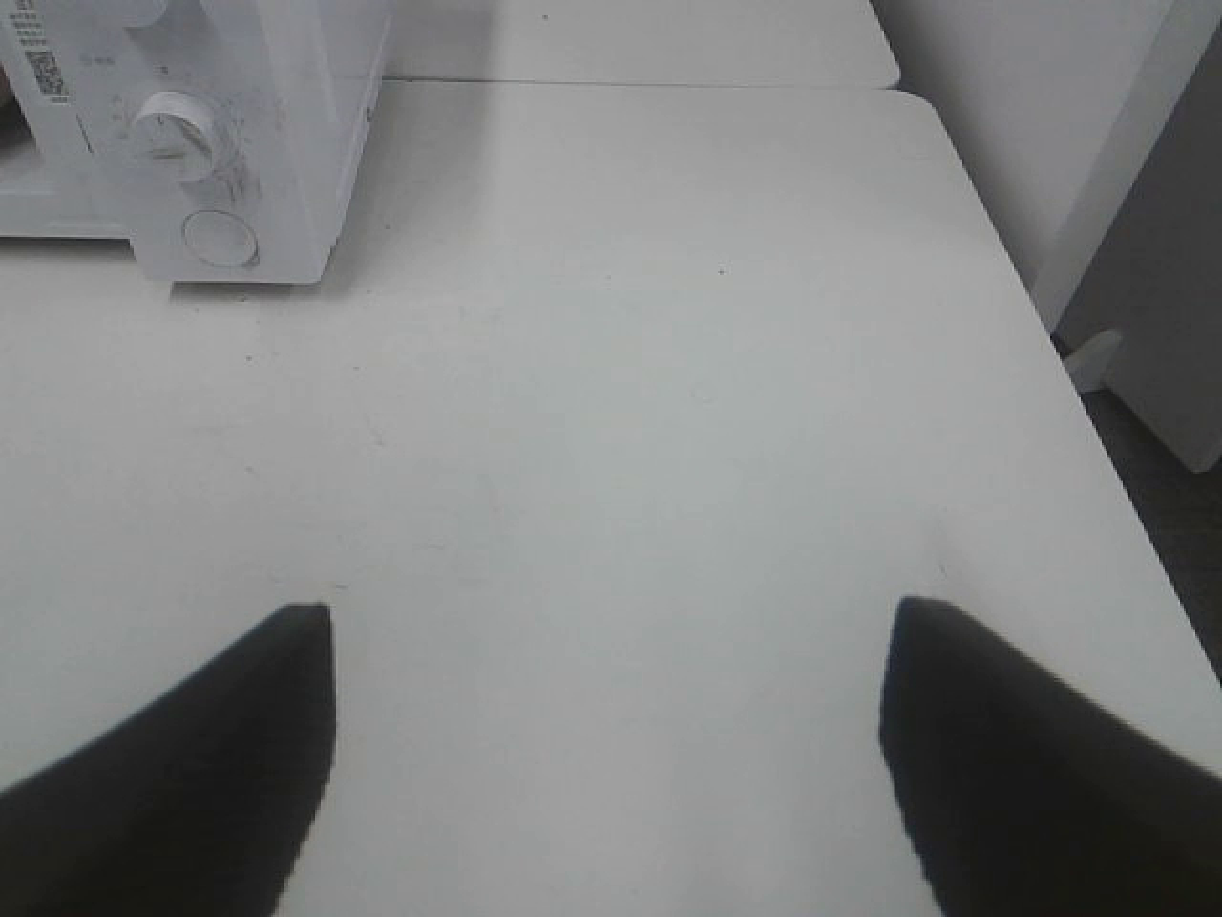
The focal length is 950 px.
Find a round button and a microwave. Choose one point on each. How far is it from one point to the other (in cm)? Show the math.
Round button: at (218, 237), depth ≈ 48.7 cm
Microwave: at (184, 128), depth ≈ 42.4 cm
Offset across the image ≈ 3.7 cm
Depth offset = 48.7 − 42.4 = 6.3 cm
Distance = √(offset across the image² + depth offset²) = √(3.7² + 6.3²) = 7.3 cm
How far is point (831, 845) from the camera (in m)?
0.345
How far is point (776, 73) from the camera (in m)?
0.720
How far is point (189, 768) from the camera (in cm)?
8.1
